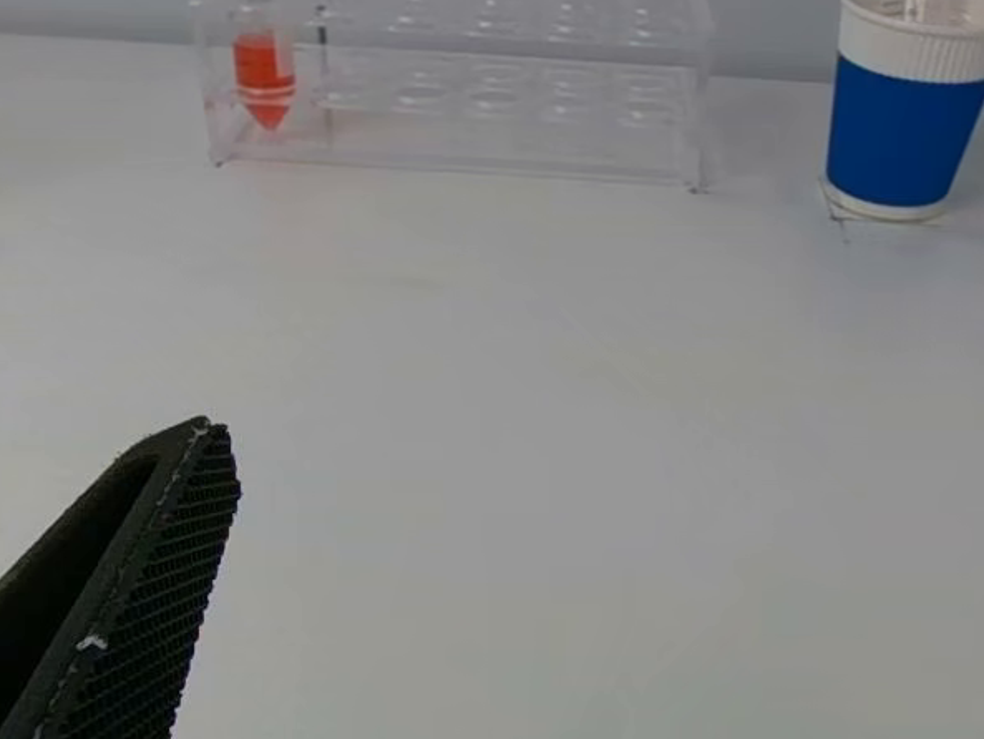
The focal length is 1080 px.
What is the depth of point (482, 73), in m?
0.569
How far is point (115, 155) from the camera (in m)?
0.518
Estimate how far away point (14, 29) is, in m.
0.666
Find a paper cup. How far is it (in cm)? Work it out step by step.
Position in the image: (915, 63)
Opposite edges: (910, 220), (929, 21)
Apparent size = √((929 - 910)² + (220 - 21)²) = 200 px
Physical size ≈ 8.8 cm
Depth = focal length × physical size / apparent size = 1080 × 8.8 / 200 = 47.5 cm
